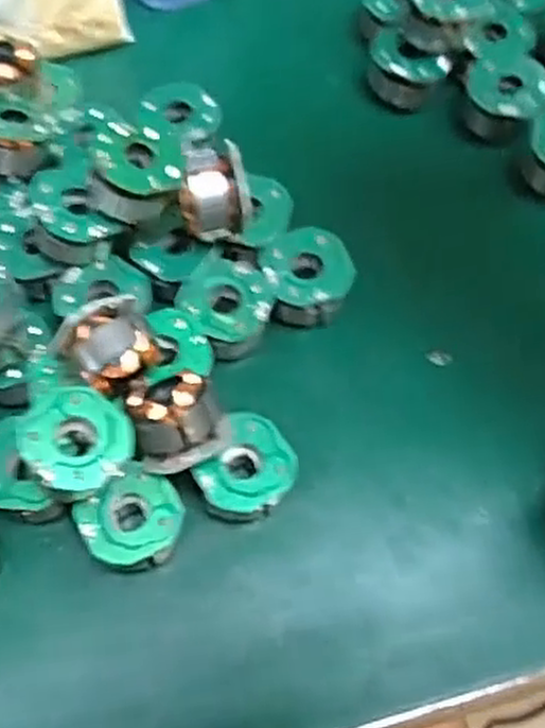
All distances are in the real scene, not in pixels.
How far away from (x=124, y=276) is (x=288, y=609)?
0.13 meters

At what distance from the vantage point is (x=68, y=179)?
0.945 ft

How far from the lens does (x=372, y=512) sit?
0.902 ft

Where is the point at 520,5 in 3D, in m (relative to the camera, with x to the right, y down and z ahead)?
(0.105, -0.153, 0.362)

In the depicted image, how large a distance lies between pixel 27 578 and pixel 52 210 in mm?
122

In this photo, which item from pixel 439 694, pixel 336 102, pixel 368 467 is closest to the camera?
pixel 439 694

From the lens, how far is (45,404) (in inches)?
9.35

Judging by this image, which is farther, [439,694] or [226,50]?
[226,50]

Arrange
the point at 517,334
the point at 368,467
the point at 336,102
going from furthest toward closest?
1. the point at 336,102
2. the point at 517,334
3. the point at 368,467

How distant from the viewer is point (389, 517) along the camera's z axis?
0.28 metres

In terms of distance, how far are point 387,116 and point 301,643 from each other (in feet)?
0.71

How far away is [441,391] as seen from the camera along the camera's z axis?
302mm

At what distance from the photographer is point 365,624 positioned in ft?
0.84

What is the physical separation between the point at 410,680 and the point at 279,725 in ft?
0.14

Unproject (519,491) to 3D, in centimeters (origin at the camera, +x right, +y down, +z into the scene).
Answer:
(8.4, 4.4, 28.7)

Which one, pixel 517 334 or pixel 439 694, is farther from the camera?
pixel 517 334

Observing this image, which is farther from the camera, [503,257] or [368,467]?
[503,257]

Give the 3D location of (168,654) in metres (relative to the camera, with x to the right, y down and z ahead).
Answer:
(-0.033, 0.091, 0.252)

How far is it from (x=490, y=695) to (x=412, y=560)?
45 mm

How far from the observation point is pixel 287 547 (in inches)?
10.54

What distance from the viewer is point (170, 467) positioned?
0.25 m

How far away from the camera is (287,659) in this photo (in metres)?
0.25

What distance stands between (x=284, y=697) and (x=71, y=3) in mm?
282
